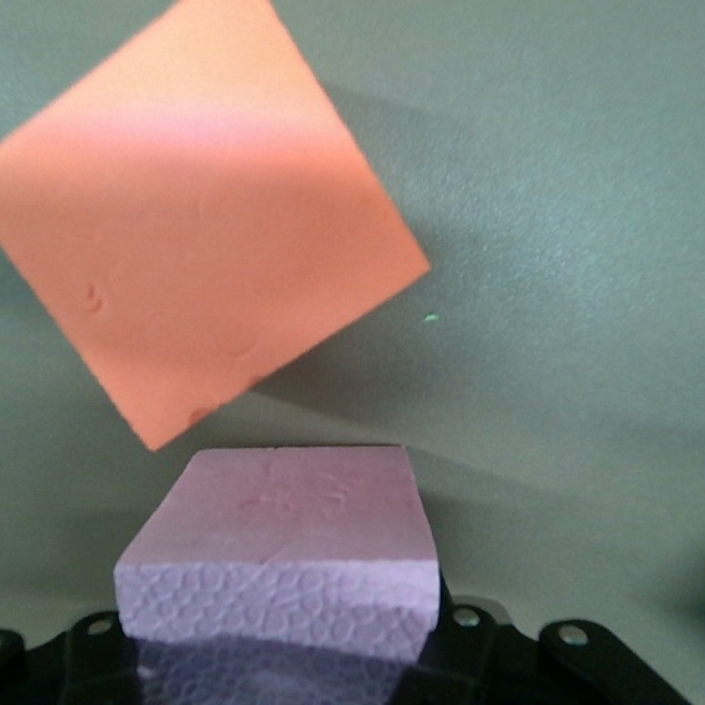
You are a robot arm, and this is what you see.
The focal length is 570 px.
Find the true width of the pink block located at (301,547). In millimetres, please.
Approx. 59 millimetres.
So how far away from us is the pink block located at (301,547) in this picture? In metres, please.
Approx. 0.109 metres.
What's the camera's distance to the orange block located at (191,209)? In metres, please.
Approx. 0.095 metres.
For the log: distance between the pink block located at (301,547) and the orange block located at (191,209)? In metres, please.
Approx. 0.065 metres.
